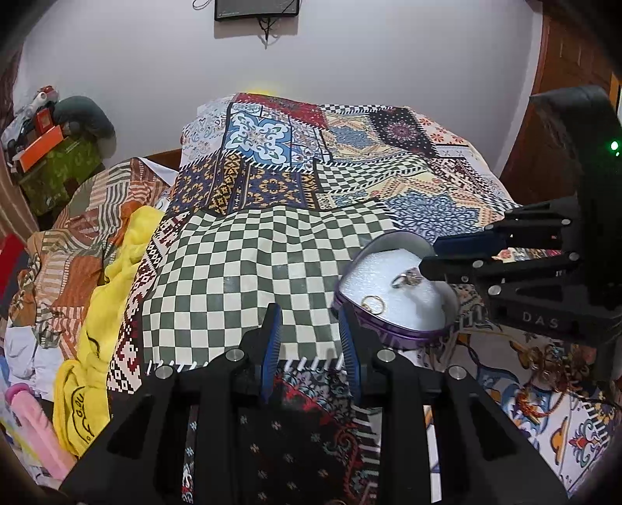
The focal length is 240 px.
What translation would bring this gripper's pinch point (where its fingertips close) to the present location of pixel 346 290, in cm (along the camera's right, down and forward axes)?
(2.7, -0.3, 5.1)

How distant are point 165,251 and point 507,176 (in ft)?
7.766

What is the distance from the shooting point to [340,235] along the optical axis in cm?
24.9

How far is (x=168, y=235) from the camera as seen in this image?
11.11 inches

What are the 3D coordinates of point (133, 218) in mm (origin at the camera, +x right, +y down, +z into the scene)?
(-325, -57, 343)

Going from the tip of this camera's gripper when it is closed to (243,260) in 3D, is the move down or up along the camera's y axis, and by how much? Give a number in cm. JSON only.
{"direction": "up", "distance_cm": 2.5}

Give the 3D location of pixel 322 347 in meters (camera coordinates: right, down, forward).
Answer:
(0.008, 0.076, 0.177)

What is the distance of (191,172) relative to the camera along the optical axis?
36.7 cm

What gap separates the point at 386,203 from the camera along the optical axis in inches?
11.38

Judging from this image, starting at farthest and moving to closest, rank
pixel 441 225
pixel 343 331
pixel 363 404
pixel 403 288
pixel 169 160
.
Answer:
1. pixel 169 160
2. pixel 441 225
3. pixel 403 288
4. pixel 343 331
5. pixel 363 404

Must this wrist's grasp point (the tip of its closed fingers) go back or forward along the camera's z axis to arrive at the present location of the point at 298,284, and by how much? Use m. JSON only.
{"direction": "forward", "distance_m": 0.078}

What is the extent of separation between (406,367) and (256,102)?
0.570 meters

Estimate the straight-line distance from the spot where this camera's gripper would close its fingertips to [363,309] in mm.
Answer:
50

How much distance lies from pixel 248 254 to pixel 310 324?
83 millimetres

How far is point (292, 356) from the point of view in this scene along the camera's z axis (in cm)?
16.5

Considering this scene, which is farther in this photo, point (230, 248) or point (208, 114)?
point (208, 114)

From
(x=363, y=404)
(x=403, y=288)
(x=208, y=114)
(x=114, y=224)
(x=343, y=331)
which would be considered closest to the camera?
(x=363, y=404)

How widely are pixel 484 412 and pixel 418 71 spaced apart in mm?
1614

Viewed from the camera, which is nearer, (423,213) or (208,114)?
(423,213)

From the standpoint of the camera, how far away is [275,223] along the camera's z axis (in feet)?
0.829

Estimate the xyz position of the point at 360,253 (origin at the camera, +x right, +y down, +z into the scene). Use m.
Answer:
(0.041, 0.003, 0.198)

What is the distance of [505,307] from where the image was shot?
0.273 feet

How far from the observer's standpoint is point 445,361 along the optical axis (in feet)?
0.517

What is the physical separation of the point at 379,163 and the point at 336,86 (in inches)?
39.29

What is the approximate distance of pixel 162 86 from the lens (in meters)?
0.859

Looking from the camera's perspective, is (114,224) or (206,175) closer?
(206,175)

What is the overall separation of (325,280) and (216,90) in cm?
127.4
